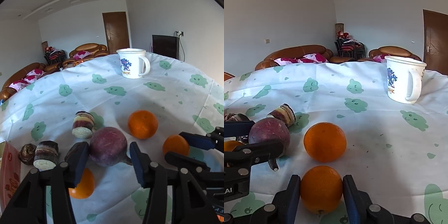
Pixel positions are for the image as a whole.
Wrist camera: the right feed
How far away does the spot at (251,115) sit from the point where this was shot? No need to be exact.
Around 28 cm
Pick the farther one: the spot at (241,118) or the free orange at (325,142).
The spot at (241,118)
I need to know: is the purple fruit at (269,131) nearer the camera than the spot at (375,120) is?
Yes
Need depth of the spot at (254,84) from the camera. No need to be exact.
Around 44 cm
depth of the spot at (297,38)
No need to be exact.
Around 317 cm
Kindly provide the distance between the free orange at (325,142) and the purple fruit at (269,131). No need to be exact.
Around 6 cm
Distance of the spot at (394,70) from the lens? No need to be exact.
Around 30 cm
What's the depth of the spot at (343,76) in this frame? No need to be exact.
Around 42 cm
